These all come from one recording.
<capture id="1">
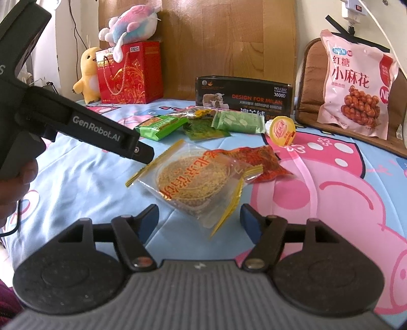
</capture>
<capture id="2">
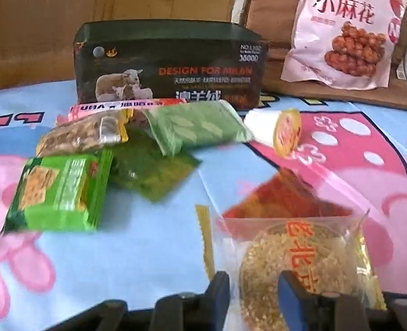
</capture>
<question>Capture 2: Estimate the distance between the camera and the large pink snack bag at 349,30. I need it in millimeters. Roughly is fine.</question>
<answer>Approximately 421 mm.</answer>
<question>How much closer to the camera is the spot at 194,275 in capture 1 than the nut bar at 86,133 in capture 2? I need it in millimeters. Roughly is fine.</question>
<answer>214 mm.</answer>
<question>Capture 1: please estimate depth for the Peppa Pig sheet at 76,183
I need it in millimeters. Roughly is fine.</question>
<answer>Approximately 205 mm.</answer>
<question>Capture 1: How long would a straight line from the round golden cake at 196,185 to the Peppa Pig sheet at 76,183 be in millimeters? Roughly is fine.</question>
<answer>Approximately 163 mm.</answer>
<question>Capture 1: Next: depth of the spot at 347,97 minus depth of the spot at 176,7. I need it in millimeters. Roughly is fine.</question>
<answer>Approximately -130 mm.</answer>
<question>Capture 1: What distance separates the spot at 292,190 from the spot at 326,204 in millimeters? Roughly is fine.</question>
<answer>Approximately 42 mm.</answer>
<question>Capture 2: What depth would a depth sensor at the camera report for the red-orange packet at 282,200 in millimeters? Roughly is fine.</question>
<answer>Approximately 241 mm.</answer>
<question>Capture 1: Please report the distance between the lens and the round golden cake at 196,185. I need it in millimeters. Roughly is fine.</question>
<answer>Approximately 154 mm.</answer>
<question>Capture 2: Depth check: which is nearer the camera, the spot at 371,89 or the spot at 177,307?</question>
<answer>The spot at 177,307.</answer>
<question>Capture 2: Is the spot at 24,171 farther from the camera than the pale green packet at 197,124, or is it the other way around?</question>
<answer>The pale green packet at 197,124.</answer>
